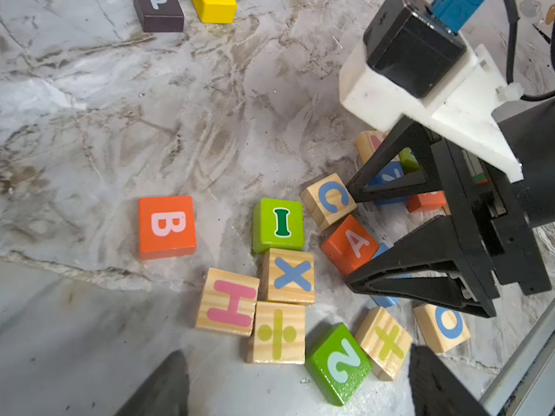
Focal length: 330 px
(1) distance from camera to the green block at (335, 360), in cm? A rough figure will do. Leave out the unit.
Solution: 19
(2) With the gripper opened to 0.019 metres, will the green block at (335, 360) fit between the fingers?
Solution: No
